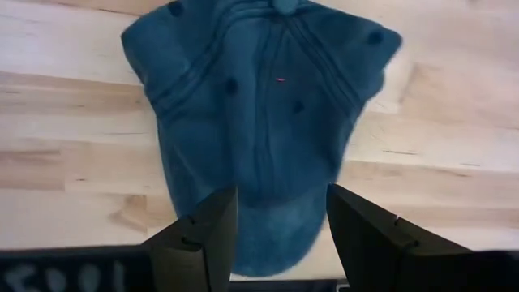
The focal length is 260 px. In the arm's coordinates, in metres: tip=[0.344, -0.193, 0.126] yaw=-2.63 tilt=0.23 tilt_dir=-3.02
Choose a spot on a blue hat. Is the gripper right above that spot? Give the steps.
Blue hat: at (258, 69)
Spot straight below the gripper: (250, 126)
Gap right in the picture ≈ 0.008 m
Gap up in the picture ≈ 0.037 m
Picture right, in the arm's axes = (cos(yaw), sin(yaw)) = (cos(-2.63), sin(-2.63)) = (-0.872, -0.490)
Picture up, in the arm's axes = (-sin(yaw), cos(yaw)) = (0.490, -0.872)
Move = gap right × picture right + gap up × picture up = 0.008 × (-0.872, -0.490) + 0.037 × (0.490, -0.872) = (0.011, -0.036) m
New position = tip + move = (0.344, -0.193) + (0.011, -0.036) = (0.355, -0.229) m
Distance to move = √(0.011² + (-0.036)²) = 0.038 m
Lined up (within 0.02 m)? 0.038 ≥ 0.02, so no
